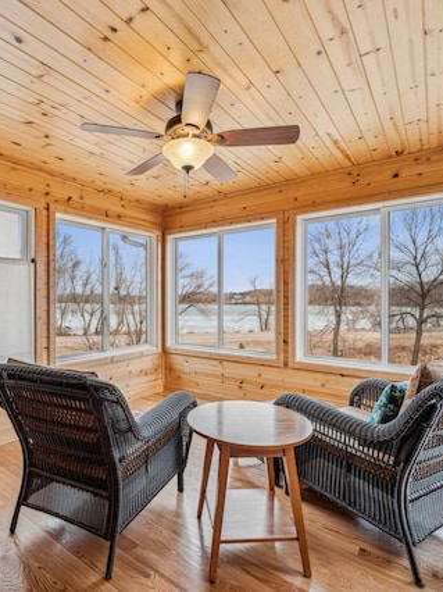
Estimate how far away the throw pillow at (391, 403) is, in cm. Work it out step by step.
Endpoints: (398, 382), (378, 424)
Real size ≈ 24.9 cm
Size in pixels = √((398 - 378)² + (424 - 382)²) = 47 px
Focal length ≈ 360 px
Depth = focal length × real size / size in pixels = 360 × 24.9 / 47 = 190.7 cm
